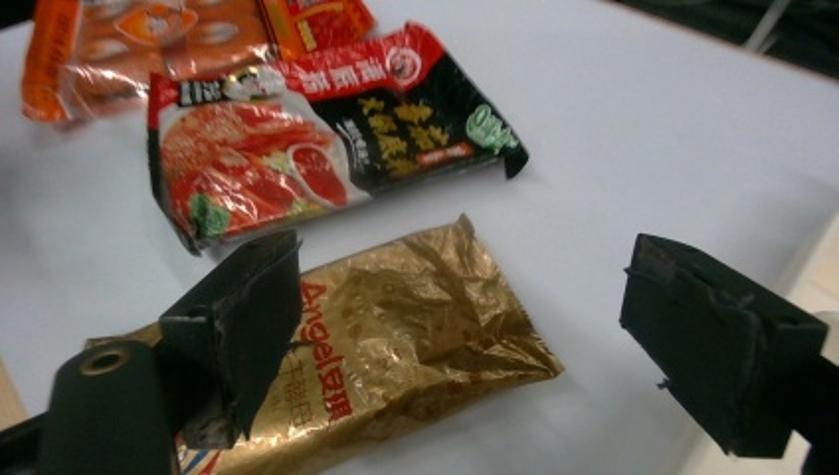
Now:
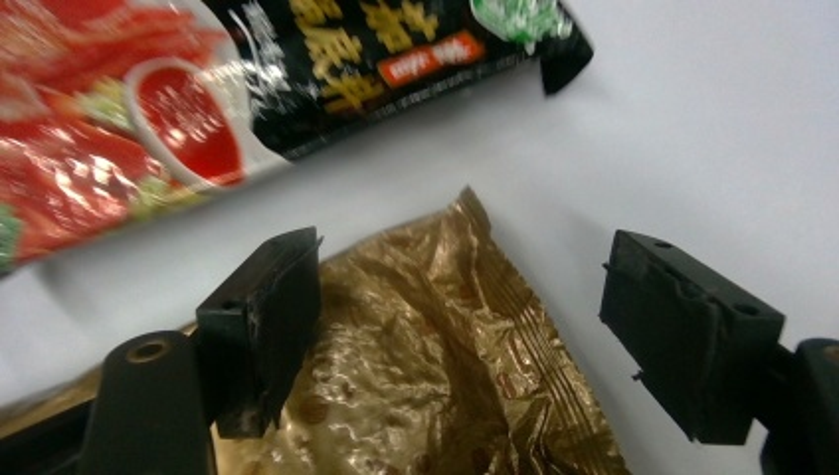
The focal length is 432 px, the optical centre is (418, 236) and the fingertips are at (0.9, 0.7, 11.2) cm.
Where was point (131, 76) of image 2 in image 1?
[289, 150]
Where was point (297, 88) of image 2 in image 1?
[373, 162]
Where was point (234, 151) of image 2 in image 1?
[342, 189]
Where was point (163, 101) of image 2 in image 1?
[305, 163]
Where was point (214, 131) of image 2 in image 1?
[331, 179]
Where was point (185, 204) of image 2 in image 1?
[314, 213]
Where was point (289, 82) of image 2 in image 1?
[369, 159]
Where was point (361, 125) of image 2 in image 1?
[408, 182]
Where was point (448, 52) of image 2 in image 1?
[454, 151]
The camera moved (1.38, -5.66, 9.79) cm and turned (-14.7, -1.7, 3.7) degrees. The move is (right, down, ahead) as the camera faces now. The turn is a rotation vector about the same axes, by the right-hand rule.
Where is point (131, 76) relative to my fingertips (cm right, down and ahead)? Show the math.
Match in image 1: (289, 150)
Lens distortion: small
Without the rotation = (289, 150) rotated by (14.7, 1.7, -3.7) degrees = (283, 36)
Shift in x = 283 - 131 = 152 px
Pixels from centre = 283 - 418 = -135 px
Depth = (focal length * move right - pixels from centre * move ahead) / shift = (432 * 1.38 - (-135) * 9.79) / 152 = (596.16 - (-1321.65)) / 152 = 1917.81 / 152 = 12.6 cm
Right of the camera = (x - centre x) * depth / focal length = (131 - 418) * 12.6 / 432 = -8.4 cm
Down from the camera = (y - centre y) * depth / focal length = (76 - 236) * 12.6 / 432 = -4.7 cm
Offset = (right, down, depth) - fingertips = (-8.4, -4.7, 12.6) - (0.9, 0.7, 11.2) = (-9.3, -5.4, 1.4) cm
Would closing now pinch that exact spot? no
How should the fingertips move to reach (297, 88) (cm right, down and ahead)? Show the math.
Match in image 1: (373, 162)
Lens distortion: small
Without the rotation = (373, 162) rotated by (14.7, 1.7, -3.7) degrees = (374, 43)
Shift in x = 374 - 297 = 77 px
Pixels from centre = 374 - 418 = -44 px
Depth = (focal length * move right - pixels from centre * move ahead) / shift = (432 * 1.38 - (-44) * 9.79) / 77 = (596.16 - (-430.76)) / 77 = 1026.92 / 77 = 13.3 cm
Right of the camera = (x - centre x) * depth / focal length = (297 - 418) * 13.3 / 432 = -3.7 cm
Down from the camera = (y - centre y) * depth / focal length = (88 - 236) * 13.3 / 432 = -4.6 cm
Offset = (right, down, depth) - fingertips = (-3.7, -4.6, 13.3) - (0.9, 0.7, 11.2) = (-4.6, -5.3, 2.1) cm
Would closing now pinch that exact spot? no
